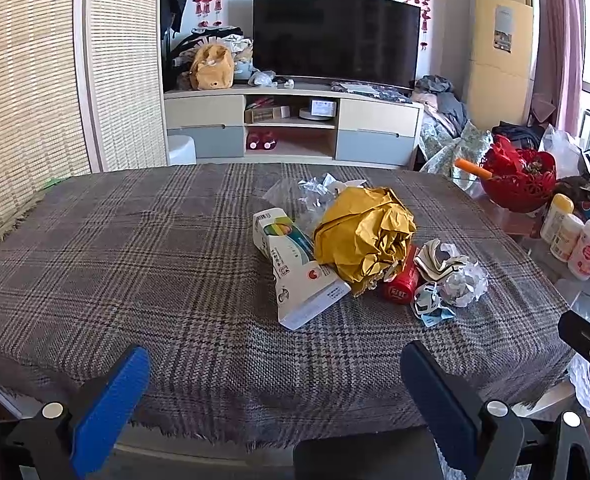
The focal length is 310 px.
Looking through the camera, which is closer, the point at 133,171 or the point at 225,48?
the point at 133,171

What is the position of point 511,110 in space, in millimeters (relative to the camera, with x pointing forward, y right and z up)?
(1458, 1367, 833)

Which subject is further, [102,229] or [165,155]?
[165,155]

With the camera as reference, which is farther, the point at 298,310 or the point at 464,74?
the point at 464,74

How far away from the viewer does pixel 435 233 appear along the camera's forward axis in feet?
1.50

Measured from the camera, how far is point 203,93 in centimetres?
143.9

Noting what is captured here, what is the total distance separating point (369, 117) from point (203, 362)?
1.58 metres

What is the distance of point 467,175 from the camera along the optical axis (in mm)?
1464

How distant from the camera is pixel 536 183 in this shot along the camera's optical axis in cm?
49.0

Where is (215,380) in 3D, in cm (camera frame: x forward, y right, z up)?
(23.5, -6.7, -11.9)

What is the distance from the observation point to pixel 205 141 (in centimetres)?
158.3

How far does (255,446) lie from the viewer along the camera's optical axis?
304 millimetres

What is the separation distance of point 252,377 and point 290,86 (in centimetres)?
166.4

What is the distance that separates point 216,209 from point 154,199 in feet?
0.43

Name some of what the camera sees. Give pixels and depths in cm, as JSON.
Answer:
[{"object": "red can", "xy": [402, 286], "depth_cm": 31.2}, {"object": "white carton", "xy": [302, 271], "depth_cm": 27.7}, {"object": "plaid tablecloth", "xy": [126, 256], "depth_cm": 36.8}, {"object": "crumpled white paper ball", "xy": [461, 280], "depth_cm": 31.5}]

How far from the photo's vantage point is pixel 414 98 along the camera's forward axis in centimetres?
172.7

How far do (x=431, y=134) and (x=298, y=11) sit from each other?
1107 millimetres

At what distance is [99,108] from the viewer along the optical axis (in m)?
0.69
